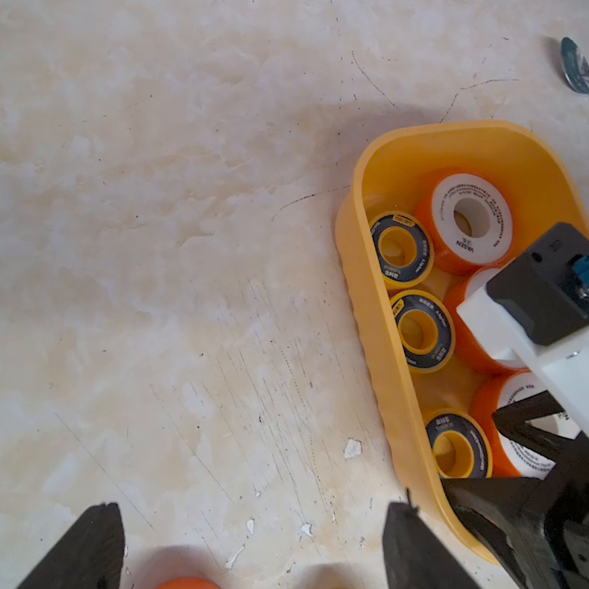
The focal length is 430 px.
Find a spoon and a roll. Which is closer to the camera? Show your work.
Spoon: at (579, 78), depth ≈ 39.8 cm
Roll: at (463, 215), depth ≈ 33.1 cm
Depths: 33.1 < 39.8
Closer: roll
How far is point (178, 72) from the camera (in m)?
0.336
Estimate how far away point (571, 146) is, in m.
0.383
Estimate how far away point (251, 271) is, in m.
0.304
